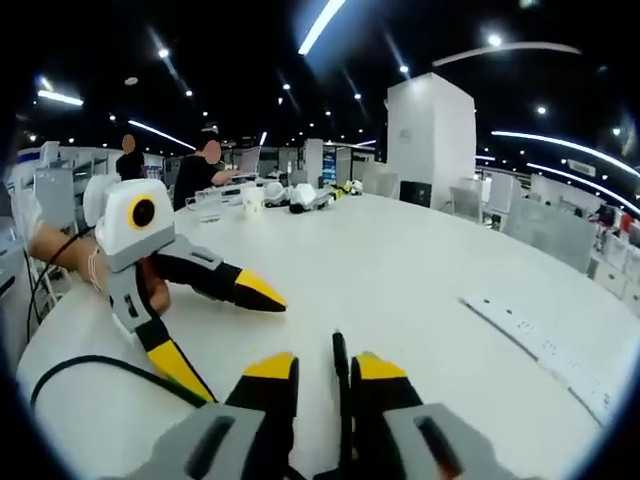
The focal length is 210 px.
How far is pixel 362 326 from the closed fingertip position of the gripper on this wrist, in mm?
52

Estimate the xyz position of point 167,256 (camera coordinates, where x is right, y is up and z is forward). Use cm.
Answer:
(-14.3, -0.2, 15.6)

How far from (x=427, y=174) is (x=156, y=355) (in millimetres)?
2934

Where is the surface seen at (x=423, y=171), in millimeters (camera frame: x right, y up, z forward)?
(1342, 1113, 2427)

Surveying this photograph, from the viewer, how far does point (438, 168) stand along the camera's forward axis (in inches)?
89.03

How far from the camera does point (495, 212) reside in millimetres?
1552

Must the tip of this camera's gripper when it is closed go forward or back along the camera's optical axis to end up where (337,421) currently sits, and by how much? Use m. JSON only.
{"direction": "back", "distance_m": 0.036}

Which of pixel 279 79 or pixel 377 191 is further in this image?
pixel 279 79

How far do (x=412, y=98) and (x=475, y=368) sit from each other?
331.3 cm

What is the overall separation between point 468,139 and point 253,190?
3.32 m

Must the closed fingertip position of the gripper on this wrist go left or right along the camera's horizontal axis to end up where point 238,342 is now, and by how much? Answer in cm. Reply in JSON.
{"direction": "left", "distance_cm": 7.8}

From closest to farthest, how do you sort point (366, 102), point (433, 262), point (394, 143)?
point (433, 262) → point (394, 143) → point (366, 102)

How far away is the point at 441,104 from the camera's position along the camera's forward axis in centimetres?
191.7

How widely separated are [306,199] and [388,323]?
0.53 metres

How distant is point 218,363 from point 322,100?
5.06 m

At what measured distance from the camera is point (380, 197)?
1329 mm

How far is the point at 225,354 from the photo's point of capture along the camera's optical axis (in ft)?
0.44

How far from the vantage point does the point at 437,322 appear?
0.17 meters

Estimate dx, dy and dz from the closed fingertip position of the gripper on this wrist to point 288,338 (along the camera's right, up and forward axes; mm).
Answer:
(-39, -11, 30)

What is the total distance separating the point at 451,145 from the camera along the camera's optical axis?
7.213 feet

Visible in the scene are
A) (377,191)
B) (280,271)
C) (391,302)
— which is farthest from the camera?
(377,191)

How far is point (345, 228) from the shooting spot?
485 millimetres

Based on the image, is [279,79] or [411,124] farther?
[279,79]

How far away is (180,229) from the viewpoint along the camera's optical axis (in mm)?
464

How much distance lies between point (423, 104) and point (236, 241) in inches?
118.88

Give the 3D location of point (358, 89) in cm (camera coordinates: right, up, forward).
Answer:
(70.5, 328.1, 318.4)

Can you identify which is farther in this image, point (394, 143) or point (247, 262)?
point (394, 143)
